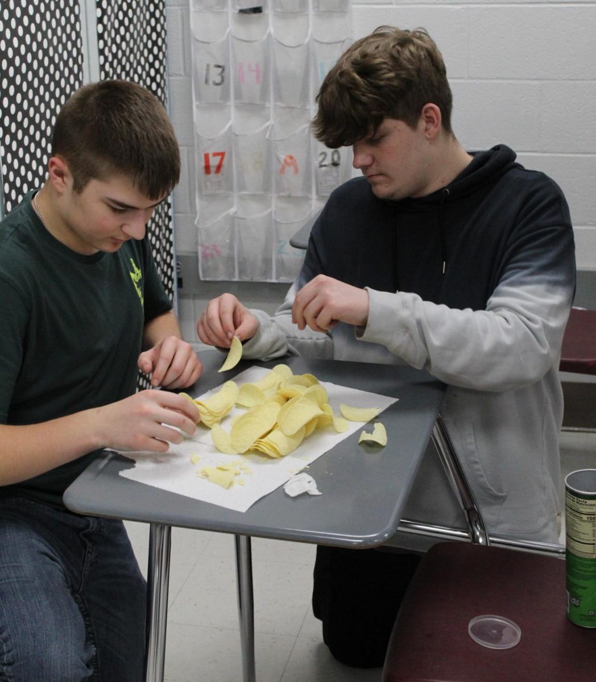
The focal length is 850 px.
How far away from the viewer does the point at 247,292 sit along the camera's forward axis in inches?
125

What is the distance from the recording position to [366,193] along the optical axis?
155cm

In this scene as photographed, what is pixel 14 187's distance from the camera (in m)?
2.00

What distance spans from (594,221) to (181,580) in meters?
1.79

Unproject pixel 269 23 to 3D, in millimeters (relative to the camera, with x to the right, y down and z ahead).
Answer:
(-93, -1052, 2824)

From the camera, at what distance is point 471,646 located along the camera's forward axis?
1.11 meters

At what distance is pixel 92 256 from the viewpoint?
52.7 inches

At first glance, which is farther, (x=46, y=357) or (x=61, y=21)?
(x=61, y=21)

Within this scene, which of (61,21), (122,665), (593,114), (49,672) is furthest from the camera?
(593,114)

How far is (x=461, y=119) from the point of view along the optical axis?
9.34 feet

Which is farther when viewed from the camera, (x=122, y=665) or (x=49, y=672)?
(x=122, y=665)

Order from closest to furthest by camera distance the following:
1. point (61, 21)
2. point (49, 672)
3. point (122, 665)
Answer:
point (49, 672) < point (122, 665) < point (61, 21)

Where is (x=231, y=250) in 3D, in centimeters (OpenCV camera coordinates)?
(-24, -33, 311)

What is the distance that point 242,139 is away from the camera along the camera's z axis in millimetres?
2955

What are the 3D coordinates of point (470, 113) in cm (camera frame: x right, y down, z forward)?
(57, -76, 283)

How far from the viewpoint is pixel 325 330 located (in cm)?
129

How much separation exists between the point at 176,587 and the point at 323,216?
1.05m

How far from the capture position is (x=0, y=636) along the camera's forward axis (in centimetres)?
113

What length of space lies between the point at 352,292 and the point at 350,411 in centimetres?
18

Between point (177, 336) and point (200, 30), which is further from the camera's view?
point (200, 30)

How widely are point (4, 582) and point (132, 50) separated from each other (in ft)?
6.51

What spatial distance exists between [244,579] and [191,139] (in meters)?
1.95

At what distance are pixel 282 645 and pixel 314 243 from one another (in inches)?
35.5
